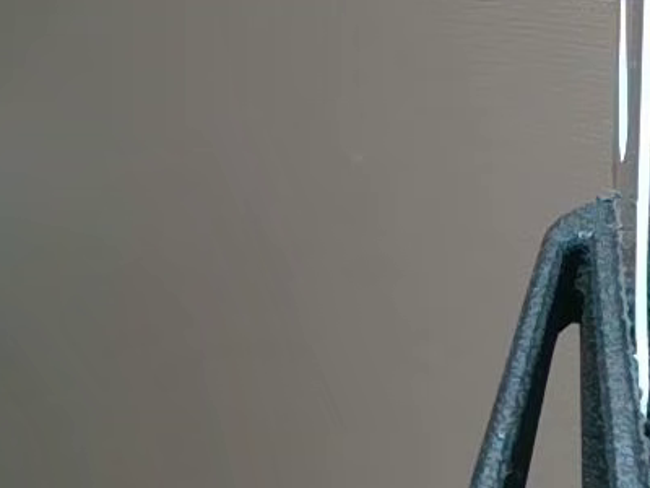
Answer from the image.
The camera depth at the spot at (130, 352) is 20.9 in.
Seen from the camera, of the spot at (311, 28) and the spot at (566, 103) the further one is the spot at (311, 28).
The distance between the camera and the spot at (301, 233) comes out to 14.5 in.
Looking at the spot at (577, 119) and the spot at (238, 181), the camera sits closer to the spot at (577, 119).
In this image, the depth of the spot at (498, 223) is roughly 11.2 in.
